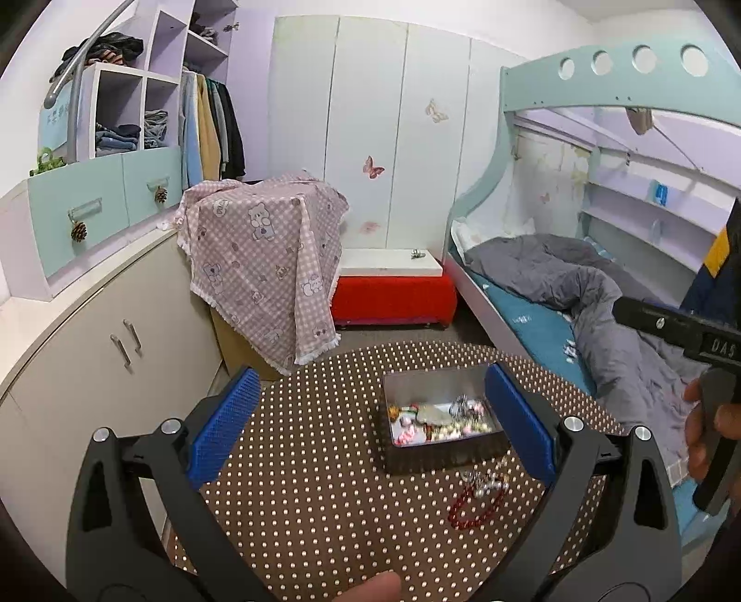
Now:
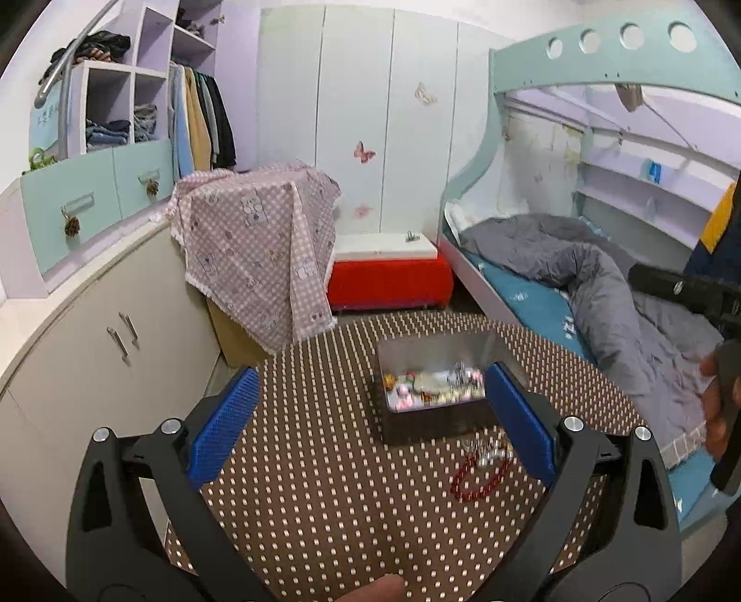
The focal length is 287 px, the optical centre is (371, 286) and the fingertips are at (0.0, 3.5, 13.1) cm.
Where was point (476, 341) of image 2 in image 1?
[479, 375]
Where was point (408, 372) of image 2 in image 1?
[411, 403]
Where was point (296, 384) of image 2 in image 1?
[301, 409]
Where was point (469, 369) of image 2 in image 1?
[471, 402]
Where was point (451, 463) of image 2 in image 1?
[450, 493]
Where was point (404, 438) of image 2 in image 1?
[405, 468]
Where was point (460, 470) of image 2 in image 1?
[458, 499]
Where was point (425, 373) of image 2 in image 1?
[429, 405]
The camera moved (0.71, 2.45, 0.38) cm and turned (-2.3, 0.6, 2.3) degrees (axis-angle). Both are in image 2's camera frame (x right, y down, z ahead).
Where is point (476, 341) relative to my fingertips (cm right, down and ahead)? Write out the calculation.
In image 1: (479, 375)
Lens distortion: too large to triangulate
Estimated depth ≈ 31.6 cm
Right of the camera ≈ 12.3 cm
Down from the camera ≈ 6.4 cm
Offset = (right, down, depth) − fingertips = (12.3, 6.4, 31.6) − (0.0, 3.5, 13.1) = (12.3, 2.9, 18.5) cm
Between the fingers? no
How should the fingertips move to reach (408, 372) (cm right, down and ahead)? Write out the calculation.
In image 1: (411, 403)
Lens distortion: too large to triangulate
Estimated depth ≈ 32.7 cm
Right of the camera ≈ 4.3 cm
Down from the camera ≈ 10.2 cm
Offset = (right, down, depth) − fingertips = (4.3, 10.2, 32.7) − (0.0, 3.5, 13.1) = (4.3, 6.7, 19.6) cm
Between the fingers? no
